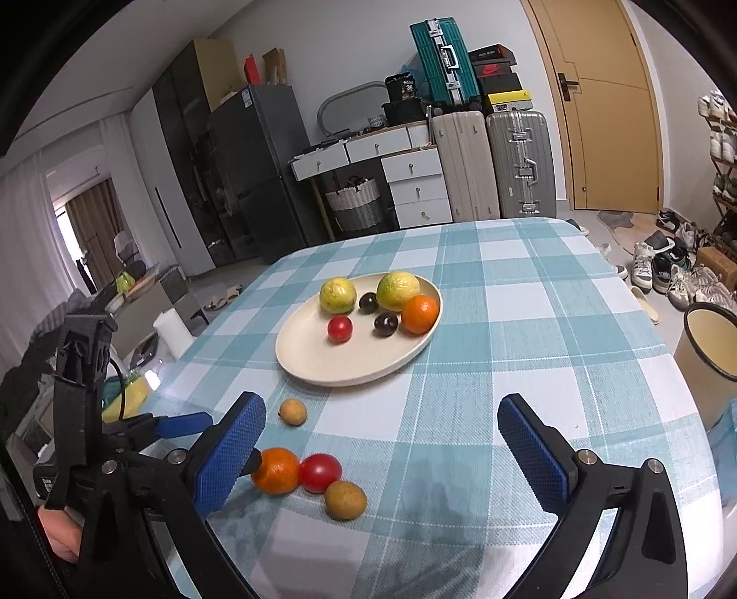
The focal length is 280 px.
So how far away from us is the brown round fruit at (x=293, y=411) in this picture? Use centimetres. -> 20.9 centimetres
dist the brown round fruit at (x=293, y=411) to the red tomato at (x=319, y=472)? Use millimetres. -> 67 millimetres
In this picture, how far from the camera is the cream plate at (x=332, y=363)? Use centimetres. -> 26.6 centimetres
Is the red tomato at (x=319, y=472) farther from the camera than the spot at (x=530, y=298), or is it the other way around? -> The spot at (x=530, y=298)
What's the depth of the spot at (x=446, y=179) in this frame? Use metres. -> 1.341 metres
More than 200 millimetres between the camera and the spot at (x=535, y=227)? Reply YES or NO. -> YES
